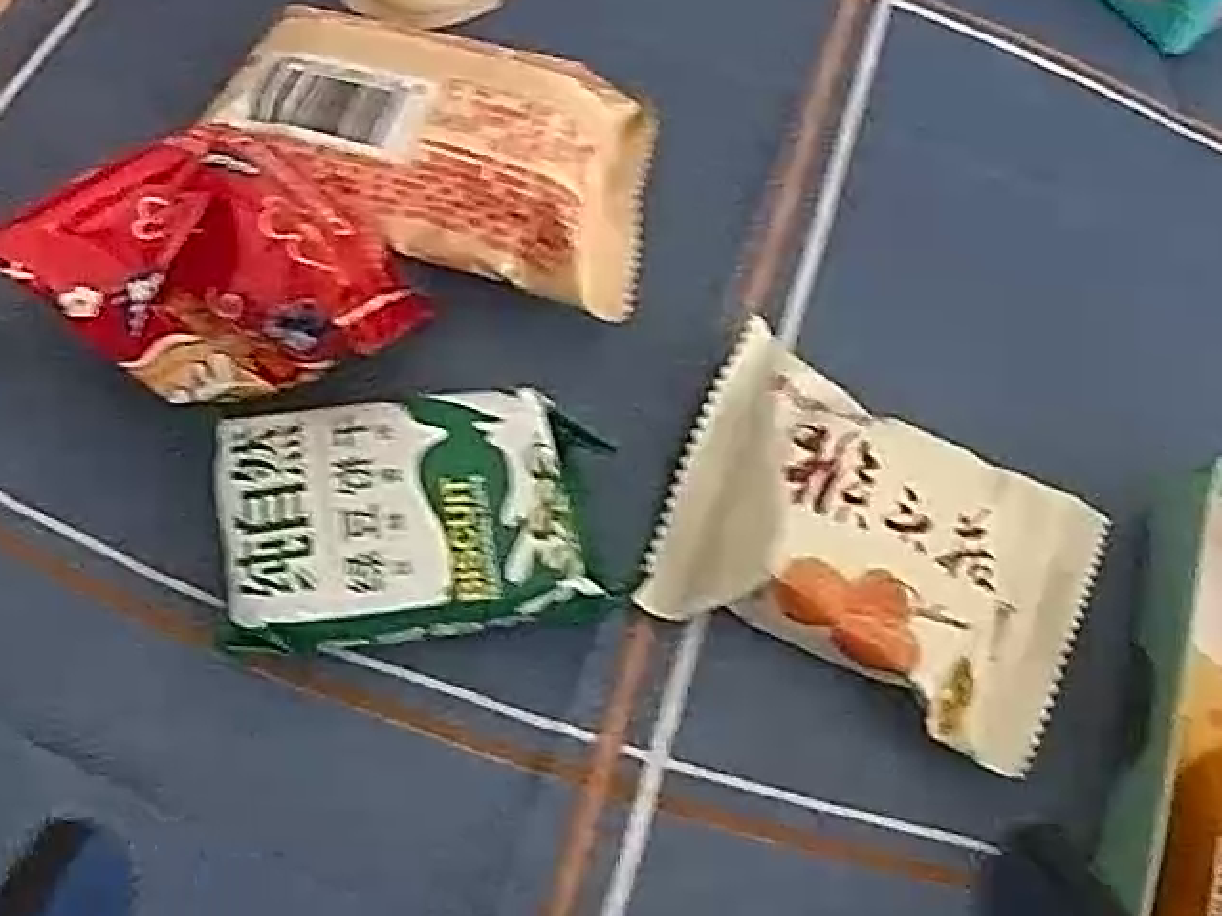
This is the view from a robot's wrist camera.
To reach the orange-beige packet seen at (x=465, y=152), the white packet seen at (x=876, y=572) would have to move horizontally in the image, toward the left.
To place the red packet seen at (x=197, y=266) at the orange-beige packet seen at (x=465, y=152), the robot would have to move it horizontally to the right in the image.
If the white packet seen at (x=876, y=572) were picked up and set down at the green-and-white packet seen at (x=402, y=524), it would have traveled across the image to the left.
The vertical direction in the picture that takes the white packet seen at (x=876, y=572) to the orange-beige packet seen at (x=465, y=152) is up.
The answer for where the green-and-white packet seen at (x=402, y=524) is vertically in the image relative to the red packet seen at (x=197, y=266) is down.
